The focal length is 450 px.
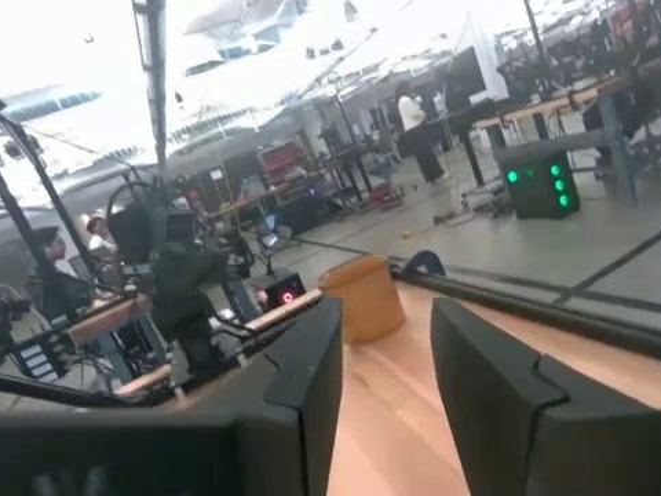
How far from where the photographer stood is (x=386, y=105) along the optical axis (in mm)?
5112

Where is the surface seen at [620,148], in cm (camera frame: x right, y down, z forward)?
(229.2, -78.8, 339.6)

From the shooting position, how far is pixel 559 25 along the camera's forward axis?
12.500 feet

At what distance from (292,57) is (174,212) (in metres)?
4.968

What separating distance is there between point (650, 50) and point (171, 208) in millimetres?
4415

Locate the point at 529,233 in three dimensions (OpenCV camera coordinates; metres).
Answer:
(1.658, -0.120, 3.633)

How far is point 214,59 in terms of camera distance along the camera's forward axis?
490.8 centimetres

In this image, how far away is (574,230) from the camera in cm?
331.1

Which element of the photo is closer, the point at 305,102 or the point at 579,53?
the point at 579,53

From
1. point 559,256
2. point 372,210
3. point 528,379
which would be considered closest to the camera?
point 528,379

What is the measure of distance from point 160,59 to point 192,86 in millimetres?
739

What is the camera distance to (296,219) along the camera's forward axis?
5.331 meters

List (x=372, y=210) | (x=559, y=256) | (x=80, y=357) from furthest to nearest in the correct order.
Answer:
(x=372, y=210) > (x=559, y=256) > (x=80, y=357)

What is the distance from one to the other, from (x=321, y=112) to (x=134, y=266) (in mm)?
4932

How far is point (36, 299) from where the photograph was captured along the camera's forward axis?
216.5 centimetres

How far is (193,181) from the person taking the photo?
503.2 centimetres

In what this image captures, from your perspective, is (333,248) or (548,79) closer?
(548,79)

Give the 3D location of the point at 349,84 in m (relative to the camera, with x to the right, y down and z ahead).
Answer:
(0.221, -1.888, 5.164)

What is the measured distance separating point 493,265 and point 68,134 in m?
4.227

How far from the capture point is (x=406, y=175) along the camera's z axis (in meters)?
5.238

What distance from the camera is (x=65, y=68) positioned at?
14.068 feet

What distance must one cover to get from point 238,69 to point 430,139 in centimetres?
227.4
